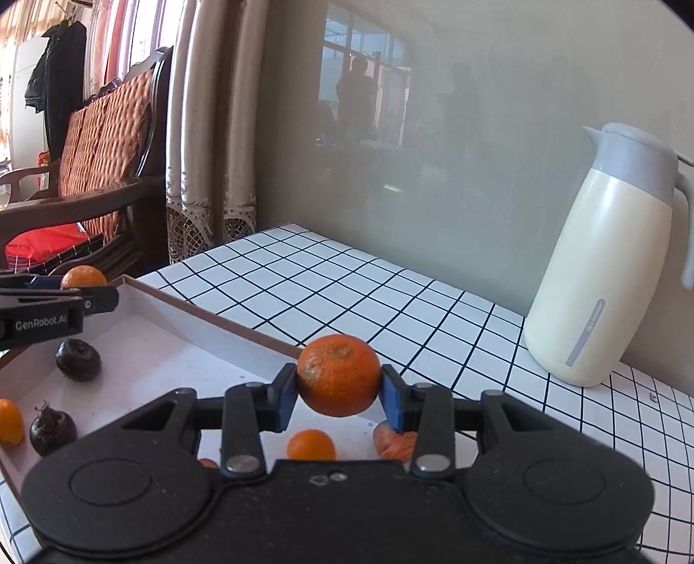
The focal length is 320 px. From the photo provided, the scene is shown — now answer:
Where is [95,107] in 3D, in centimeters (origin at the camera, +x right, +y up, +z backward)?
(-98.8, 75.9, -85.7)

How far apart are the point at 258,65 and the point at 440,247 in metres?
0.449

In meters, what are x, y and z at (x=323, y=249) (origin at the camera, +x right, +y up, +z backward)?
(-0.025, 0.071, -0.502)

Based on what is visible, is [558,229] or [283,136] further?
[283,136]

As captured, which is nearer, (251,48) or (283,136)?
(251,48)

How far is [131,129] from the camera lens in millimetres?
594

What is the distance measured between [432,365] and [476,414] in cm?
22.3

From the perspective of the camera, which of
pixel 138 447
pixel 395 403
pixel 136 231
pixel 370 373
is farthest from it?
pixel 136 231

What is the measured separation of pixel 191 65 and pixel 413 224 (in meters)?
0.479

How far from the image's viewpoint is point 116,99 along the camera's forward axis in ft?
2.282

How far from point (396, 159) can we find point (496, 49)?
231 millimetres

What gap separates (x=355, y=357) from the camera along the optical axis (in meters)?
0.132

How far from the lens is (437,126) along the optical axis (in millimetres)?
395

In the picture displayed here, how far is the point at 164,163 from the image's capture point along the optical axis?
1.997 feet

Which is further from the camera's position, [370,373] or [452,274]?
[452,274]

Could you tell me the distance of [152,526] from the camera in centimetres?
3.5

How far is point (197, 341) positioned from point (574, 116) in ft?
1.638

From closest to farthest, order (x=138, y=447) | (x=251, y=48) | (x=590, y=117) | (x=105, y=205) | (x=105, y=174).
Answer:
(x=138, y=447)
(x=590, y=117)
(x=251, y=48)
(x=105, y=205)
(x=105, y=174)

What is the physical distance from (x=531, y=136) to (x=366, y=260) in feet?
0.985

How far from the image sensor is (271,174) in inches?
23.69

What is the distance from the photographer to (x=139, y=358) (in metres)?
0.252

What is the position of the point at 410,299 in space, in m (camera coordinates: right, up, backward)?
(0.089, -0.005, -0.399)

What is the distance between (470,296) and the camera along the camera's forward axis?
42.5 centimetres
